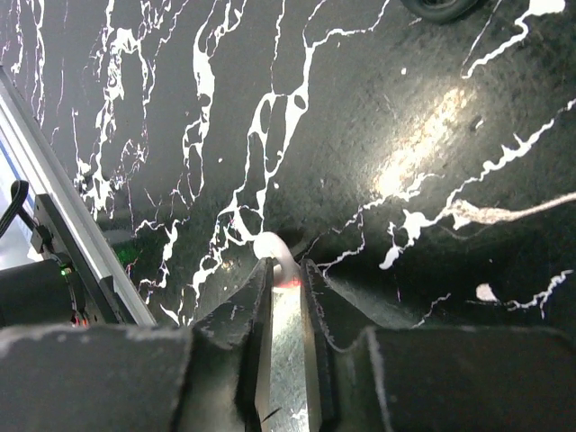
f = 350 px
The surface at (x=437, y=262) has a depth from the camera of 5 in.
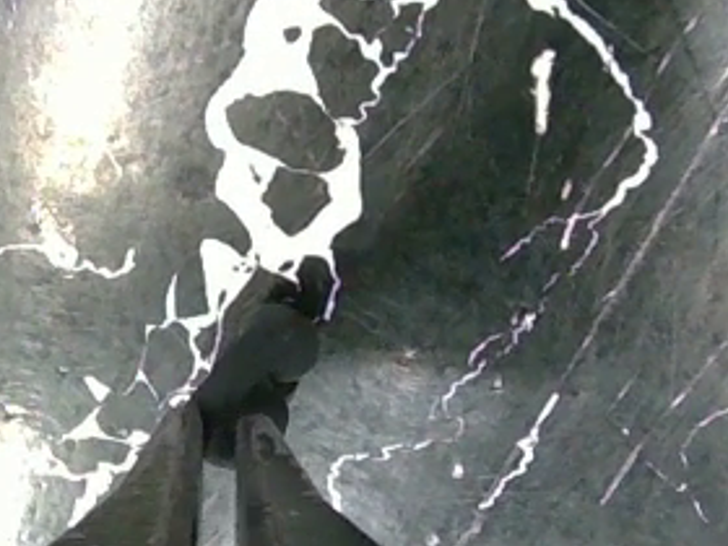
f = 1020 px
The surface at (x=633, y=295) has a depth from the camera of 6 in.
